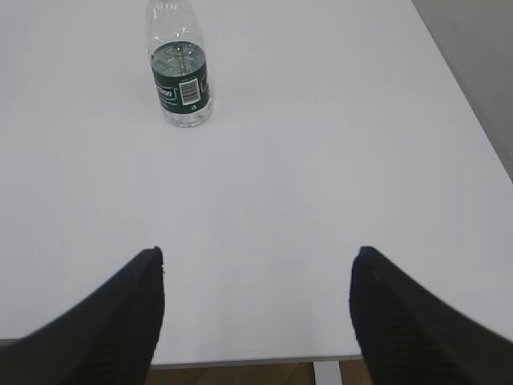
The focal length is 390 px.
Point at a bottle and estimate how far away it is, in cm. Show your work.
Pixel: (173, 32)
Edges: (151, 67), (205, 57)
Size in the image = √((205 - 151)² + (67 - 57)²) = 55 px
Actual size ≈ 5.7 cm
Depth = focal length · actual size / size in the image = 390 · 5.7 / 55 = 40.4 cm
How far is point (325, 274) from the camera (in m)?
0.354
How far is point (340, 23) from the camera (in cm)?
61.1
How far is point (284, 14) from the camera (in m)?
0.626
